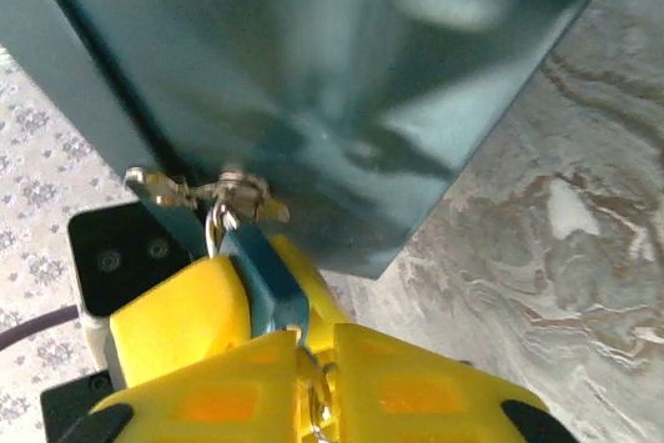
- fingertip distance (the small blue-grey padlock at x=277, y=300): 1.2 cm
